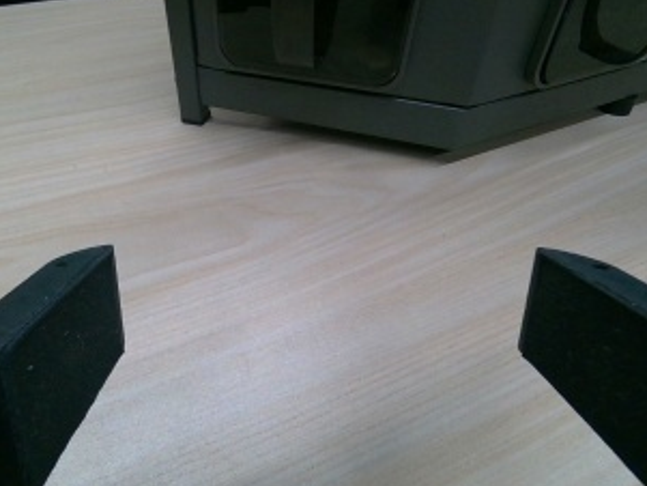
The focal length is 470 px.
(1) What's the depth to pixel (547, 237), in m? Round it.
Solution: 0.18 metres
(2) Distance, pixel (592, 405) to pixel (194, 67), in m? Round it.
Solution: 0.19 metres
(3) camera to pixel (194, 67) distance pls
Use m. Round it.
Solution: 0.20 metres
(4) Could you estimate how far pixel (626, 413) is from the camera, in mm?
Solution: 74 millimetres
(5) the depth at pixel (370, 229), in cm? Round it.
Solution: 18 centimetres
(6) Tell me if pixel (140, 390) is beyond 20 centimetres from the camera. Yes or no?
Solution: no
